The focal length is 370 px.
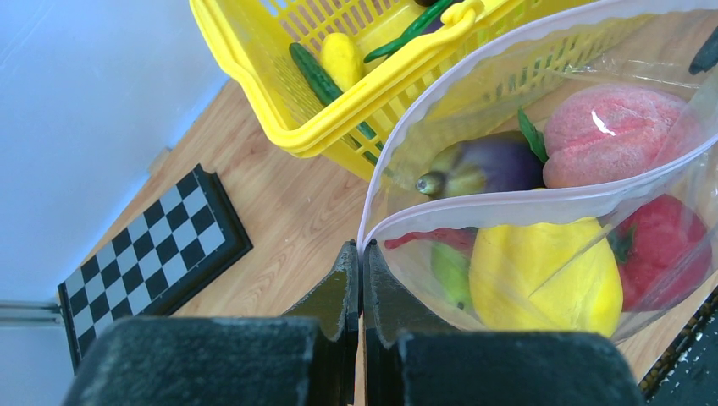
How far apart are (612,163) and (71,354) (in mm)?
706

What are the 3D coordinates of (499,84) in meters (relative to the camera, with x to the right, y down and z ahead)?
(0.065, -0.060, 0.178)

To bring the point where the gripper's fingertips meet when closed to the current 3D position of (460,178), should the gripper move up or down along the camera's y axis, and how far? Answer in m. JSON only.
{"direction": "up", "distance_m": 0.034}

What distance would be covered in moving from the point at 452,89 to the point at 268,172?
438 mm

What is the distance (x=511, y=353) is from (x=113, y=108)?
2.257ft

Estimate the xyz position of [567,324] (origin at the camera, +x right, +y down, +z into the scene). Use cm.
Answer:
(10.1, 5.9, 18.1)

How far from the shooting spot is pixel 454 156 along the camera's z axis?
212 mm

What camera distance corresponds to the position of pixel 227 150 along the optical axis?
0.60m

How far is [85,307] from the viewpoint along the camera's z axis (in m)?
0.56

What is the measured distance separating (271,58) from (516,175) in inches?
11.46

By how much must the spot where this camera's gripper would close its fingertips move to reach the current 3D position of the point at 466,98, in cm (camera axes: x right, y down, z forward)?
(5.0, -6.9, 2.6)

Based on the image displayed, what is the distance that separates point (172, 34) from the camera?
1.852 feet

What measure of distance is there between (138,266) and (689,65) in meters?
0.64

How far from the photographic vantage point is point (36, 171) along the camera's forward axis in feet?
1.76

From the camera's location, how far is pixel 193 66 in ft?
2.02

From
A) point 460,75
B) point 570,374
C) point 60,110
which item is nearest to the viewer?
point 570,374

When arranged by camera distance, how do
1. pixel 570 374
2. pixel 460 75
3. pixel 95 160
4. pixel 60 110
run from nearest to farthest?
pixel 570 374 → pixel 460 75 → pixel 60 110 → pixel 95 160

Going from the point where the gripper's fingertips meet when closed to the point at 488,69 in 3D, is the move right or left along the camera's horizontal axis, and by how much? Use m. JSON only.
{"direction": "right", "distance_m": 0.056}

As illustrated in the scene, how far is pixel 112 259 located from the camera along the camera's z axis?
1.858ft

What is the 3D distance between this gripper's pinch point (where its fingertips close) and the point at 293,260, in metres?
0.36

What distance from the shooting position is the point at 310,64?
0.47 meters

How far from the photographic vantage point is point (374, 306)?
0.09 metres

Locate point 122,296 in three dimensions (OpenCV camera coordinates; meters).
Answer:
(-0.360, 0.133, 0.536)

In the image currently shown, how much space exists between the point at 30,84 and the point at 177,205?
23.7cm

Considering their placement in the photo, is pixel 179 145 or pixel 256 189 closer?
pixel 256 189

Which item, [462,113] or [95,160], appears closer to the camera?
[462,113]

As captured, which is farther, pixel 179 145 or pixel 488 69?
pixel 179 145
